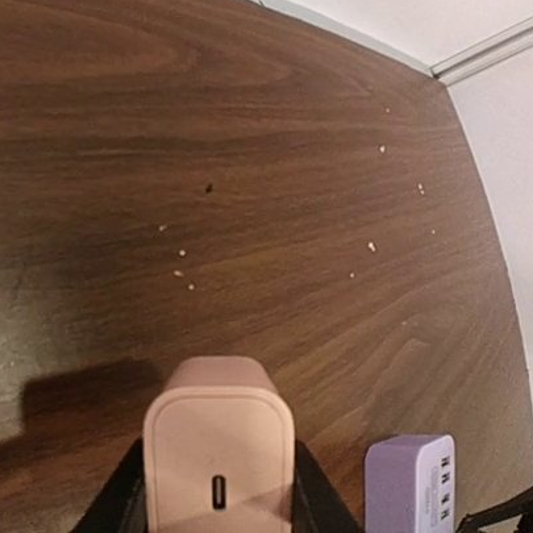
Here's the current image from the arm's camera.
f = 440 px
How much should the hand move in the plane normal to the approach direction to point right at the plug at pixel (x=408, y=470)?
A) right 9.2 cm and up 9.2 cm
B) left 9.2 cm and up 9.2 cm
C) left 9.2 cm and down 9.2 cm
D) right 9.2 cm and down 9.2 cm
D
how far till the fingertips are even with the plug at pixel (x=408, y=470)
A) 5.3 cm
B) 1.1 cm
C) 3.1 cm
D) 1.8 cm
A
